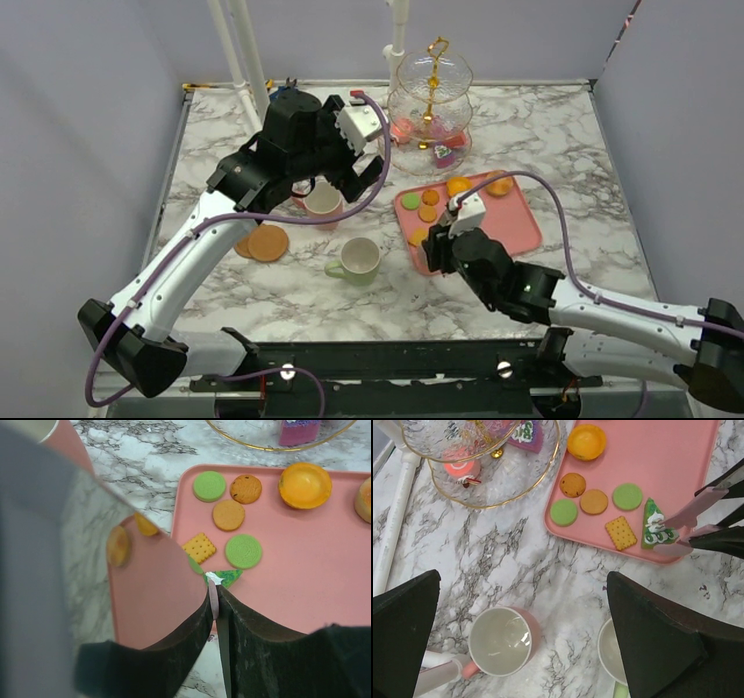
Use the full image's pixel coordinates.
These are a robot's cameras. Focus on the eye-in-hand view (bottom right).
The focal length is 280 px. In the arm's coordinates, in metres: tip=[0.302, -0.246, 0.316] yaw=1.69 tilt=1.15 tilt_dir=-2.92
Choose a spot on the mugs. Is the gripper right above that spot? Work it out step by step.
Mugs: pixel (502, 641)
Spot straight below the gripper: (573, 605)
Gap right in the image ~ -0.105 m
Gap up in the image ~ -0.052 m
Image right, in the arm's axes = (cos(yaw), sin(yaw)) = (cos(1.69), sin(1.69)) = (-0.119, 0.993)
Image up, in the arm's axes = (-sin(yaw), cos(yaw)) = (-0.993, -0.119)
Move = gap right * image right + gap up * image up = -0.105 * (-0.119, 0.993) + (-0.052) * (-0.993, -0.119) = (0.064, -0.098) m
Goal = tip + move = (0.302, -0.246) + (0.064, -0.098) = (0.366, -0.344) m
Length of the move = sqrt(0.064**2 + (-0.098)**2) = 0.117 m
Lined up (within 0.02 m)? 0.117 >= 0.02, so no
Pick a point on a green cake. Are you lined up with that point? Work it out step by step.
Green cake: pixel (653, 526)
Spot straight below the gripper: (573, 605)
Gap right in the image ~ 0.118 m
Gap up in the image ~ 0.105 m
Image right, in the arm's axes = (cos(yaw), sin(yaw)) = (cos(1.69), sin(1.69)) = (-0.119, 0.993)
Image up, in the arm's axes = (-sin(yaw), cos(yaw)) = (-0.993, -0.119)
Move = gap right * image right + gap up * image up = 0.118 * (-0.119, 0.993) + 0.105 * (-0.993, -0.119) = (-0.118, 0.105) m
Goal = tip + move = (0.302, -0.246) + (-0.118, 0.105) = (0.184, -0.141) m
Length of the move = sqrt((-0.118)**2 + 0.105**2) = 0.158 m
Lined up (within 0.02 m)? 0.158 >= 0.02, so no
